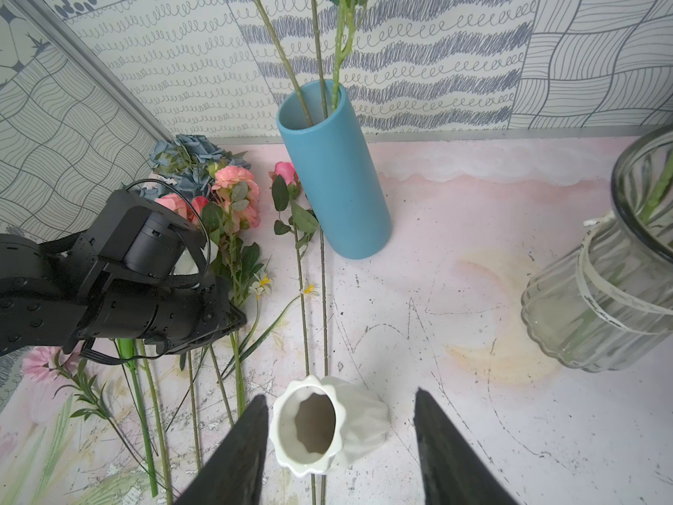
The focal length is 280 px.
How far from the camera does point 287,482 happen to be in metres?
0.326

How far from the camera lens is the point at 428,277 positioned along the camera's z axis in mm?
379

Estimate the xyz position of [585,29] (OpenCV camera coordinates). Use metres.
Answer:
(0.294, -0.246, 0.327)

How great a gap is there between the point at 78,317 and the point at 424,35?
483mm

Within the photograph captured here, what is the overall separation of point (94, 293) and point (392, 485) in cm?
32.9

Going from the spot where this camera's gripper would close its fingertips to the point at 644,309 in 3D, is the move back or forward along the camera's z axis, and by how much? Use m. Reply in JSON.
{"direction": "forward", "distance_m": 0.083}

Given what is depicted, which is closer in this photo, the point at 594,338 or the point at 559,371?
the point at 594,338

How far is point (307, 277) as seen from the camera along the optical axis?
436 millimetres

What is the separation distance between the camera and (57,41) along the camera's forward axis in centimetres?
54.5

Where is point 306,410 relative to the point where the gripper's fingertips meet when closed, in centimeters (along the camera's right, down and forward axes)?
(-2.1, 5.1, 9.7)

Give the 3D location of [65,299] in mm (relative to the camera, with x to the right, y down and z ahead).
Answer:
(-205, 33, 215)

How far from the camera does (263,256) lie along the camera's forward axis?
1.563ft

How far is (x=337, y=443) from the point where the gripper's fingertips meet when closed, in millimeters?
89

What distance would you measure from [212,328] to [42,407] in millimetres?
412

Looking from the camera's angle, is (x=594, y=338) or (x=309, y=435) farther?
(x=594, y=338)

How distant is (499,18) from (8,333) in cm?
54.7

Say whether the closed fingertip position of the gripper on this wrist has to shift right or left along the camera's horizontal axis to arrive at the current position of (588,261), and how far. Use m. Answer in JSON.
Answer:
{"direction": "right", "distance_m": 0.180}

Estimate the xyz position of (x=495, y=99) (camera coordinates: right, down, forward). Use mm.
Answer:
(242, -218, 426)

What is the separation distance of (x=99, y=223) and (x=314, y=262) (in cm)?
26.6

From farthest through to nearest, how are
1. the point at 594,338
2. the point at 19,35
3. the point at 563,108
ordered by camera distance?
the point at 19,35, the point at 563,108, the point at 594,338

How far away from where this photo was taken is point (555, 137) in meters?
0.422

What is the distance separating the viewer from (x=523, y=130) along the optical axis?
0.443 m

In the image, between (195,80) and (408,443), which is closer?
(408,443)

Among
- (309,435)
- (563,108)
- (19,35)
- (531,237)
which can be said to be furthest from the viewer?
(19,35)

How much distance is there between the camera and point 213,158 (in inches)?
19.93

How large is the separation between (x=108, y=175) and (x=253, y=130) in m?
0.356

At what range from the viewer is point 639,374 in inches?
10.86
